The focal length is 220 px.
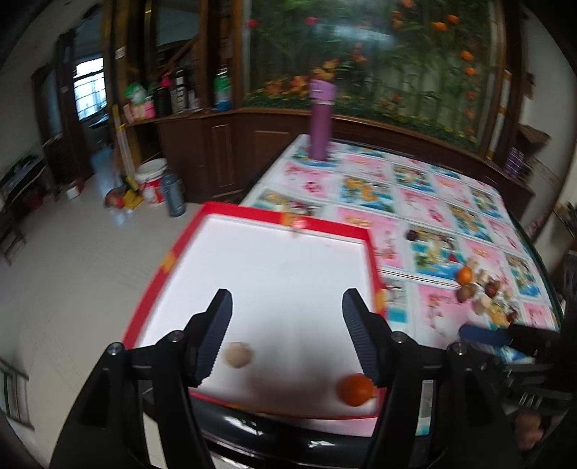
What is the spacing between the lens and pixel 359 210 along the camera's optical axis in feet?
1.339

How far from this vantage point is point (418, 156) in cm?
117.3

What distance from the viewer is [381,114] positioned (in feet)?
3.823

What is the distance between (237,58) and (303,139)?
967 mm

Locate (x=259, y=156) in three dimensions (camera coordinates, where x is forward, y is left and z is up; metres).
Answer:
(1.483, 0.184, 0.574)

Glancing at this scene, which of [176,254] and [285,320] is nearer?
[285,320]

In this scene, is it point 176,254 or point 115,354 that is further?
point 176,254

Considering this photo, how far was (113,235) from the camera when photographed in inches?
54.22

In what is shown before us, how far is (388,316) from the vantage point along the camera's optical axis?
24.3cm

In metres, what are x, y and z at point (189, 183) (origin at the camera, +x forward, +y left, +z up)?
(1.587, 0.759, 0.424)

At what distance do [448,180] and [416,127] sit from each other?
86.6 centimetres

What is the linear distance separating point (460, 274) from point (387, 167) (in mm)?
400

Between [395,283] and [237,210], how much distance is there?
0.845ft

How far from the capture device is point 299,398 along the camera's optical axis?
0.549 ft

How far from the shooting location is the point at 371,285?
26.9 centimetres

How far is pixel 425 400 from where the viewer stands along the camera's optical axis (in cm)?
15.4

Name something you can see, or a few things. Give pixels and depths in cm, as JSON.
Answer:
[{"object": "floral tablecloth", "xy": [433, 202], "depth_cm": 45.6}, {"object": "orange", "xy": [355, 390], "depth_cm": 15.5}, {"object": "dark small fruit", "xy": [412, 235], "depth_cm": 34.2}, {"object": "dark flask", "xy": [175, 194], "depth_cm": 146.5}, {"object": "bucket", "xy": [153, 180], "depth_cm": 150.2}, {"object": "purple bottle", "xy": [321, 122], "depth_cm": 51.1}]
